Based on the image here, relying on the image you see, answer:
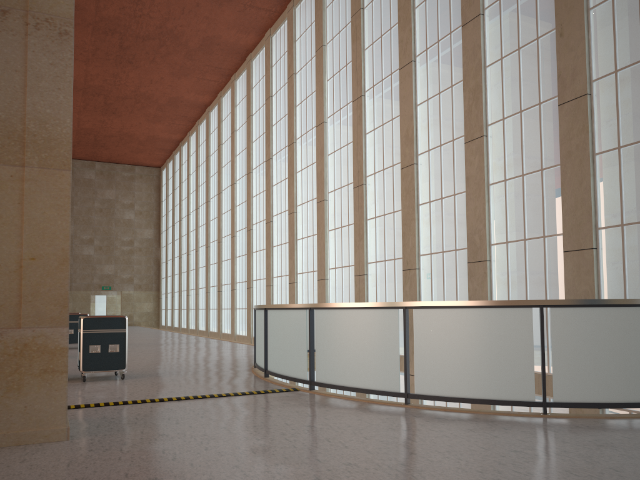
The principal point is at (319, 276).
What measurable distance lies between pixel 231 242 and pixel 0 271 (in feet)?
98.1

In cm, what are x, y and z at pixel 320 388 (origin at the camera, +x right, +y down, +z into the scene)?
(1, 495, 2439)

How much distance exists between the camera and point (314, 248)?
2558 centimetres

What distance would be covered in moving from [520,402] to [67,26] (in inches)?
333

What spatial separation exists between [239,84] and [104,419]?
1240 inches

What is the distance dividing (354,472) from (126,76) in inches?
1476

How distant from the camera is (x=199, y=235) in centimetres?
4514

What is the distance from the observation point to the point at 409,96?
18681mm

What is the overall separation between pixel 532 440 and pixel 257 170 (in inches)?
1102

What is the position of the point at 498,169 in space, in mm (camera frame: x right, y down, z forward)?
(4875, -2911, 15109)

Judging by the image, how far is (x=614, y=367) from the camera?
8344 mm

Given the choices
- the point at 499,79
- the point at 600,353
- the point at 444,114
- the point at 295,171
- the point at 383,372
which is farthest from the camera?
the point at 295,171

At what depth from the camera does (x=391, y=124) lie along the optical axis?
1991cm

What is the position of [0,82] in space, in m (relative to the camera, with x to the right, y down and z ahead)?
(-4.08, -2.47, 7.07)

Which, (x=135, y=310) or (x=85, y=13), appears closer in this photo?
(x=85, y=13)

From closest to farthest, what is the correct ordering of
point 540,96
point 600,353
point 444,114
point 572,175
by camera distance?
point 600,353, point 572,175, point 540,96, point 444,114

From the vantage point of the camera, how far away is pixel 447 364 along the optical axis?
9.05m

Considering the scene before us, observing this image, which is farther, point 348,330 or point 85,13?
point 85,13

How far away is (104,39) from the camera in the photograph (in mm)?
32029

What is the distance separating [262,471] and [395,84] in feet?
55.5

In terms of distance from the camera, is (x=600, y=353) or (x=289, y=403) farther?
(x=289, y=403)

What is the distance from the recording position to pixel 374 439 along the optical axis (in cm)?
701

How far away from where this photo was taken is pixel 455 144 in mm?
16717
